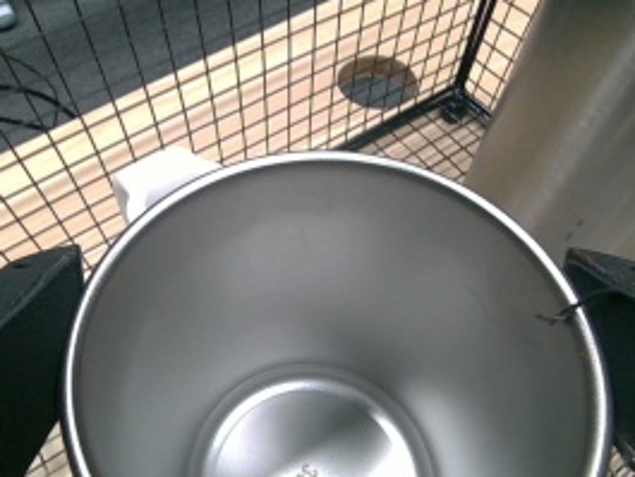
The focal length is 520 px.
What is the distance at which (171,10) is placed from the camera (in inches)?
55.98

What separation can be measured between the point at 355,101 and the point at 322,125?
2.9 centimetres

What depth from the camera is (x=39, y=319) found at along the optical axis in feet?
0.242

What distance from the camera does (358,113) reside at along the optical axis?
1.043 ft

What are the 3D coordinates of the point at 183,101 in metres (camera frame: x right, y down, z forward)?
(-0.085, -0.086, 0.321)

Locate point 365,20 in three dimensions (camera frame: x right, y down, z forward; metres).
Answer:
(0.033, -0.152, 0.367)

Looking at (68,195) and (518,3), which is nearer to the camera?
(68,195)

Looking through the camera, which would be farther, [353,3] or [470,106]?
[353,3]

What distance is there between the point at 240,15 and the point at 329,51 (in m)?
1.125

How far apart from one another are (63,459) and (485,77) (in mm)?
315

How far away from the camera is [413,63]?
34.5cm

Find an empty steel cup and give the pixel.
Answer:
[331, 353]

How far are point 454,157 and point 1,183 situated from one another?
0.258 meters

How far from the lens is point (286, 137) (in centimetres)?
30.6

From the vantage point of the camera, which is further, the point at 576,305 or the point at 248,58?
the point at 248,58

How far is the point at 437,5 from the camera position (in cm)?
38.1

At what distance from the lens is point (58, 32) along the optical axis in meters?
1.333

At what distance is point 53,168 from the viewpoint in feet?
0.941
